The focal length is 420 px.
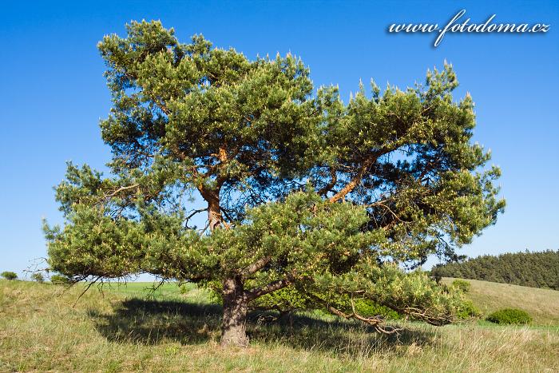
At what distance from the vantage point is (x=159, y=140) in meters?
14.7

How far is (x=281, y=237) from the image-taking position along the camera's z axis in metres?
12.0

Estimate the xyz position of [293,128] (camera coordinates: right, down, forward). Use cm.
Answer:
(48, -200, 1424)

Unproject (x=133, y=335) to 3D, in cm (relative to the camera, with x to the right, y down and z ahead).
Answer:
(-553, 567, 1579)

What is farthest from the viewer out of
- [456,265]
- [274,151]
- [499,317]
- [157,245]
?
[456,265]

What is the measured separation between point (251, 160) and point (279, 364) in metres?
7.34

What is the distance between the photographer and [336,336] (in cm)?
1812

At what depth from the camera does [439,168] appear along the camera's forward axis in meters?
15.7

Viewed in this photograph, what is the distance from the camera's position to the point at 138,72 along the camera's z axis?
15.3 m

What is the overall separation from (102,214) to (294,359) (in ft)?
24.9

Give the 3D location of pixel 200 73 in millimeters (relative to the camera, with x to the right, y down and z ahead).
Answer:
(-2913, -4157, 15250)

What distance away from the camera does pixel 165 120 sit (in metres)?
16.0

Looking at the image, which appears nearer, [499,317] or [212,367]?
[212,367]

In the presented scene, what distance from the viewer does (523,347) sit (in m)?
17.0

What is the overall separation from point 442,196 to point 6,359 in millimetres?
14345

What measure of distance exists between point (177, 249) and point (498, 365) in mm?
11070

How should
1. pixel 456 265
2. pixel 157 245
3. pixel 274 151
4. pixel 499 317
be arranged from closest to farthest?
1. pixel 157 245
2. pixel 274 151
3. pixel 499 317
4. pixel 456 265

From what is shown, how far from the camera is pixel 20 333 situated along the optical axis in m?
14.6

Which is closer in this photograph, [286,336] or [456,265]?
[286,336]

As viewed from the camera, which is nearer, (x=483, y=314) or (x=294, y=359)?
(x=294, y=359)

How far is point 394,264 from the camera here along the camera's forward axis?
1265cm

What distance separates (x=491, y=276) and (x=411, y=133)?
5576cm

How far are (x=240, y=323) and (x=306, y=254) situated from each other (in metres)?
5.05
